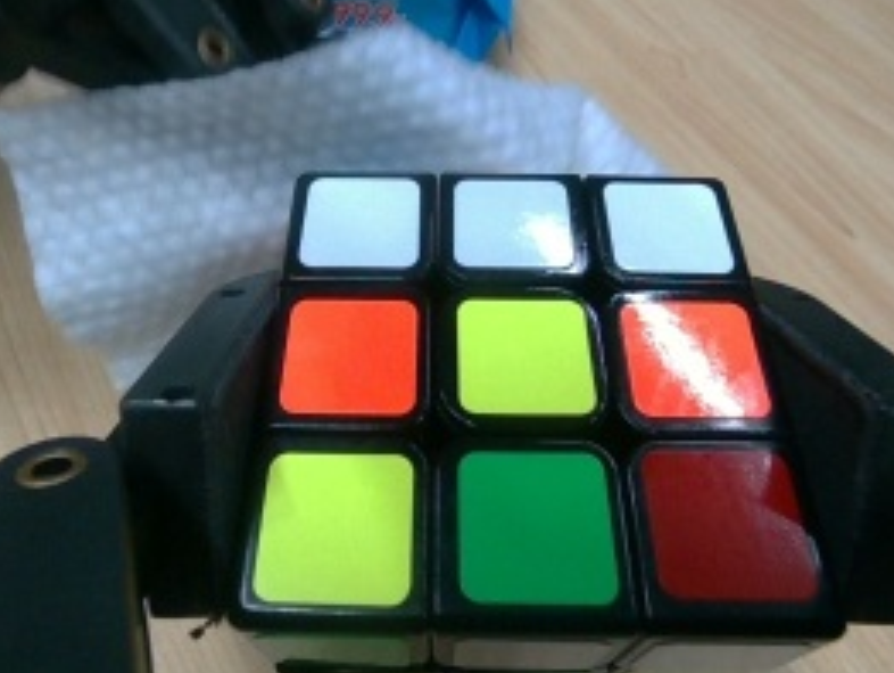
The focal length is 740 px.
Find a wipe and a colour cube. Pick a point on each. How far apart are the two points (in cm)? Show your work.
Wipe: at (155, 169), depth ≈ 10.8 cm
Colour cube: at (534, 524), depth ≈ 6.3 cm
Difference across the image ≈ 6.2 cm
Depth difference = 10.8 - 6.3 = 4.5 cm
Straight-line distance = sqrt(difference across the image^2 + depth difference^2) = sqrt(6.2^2 + 4.5^2) = 7.7 cm
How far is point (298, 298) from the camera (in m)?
0.077
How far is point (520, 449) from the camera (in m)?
0.067
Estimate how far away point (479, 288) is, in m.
0.078
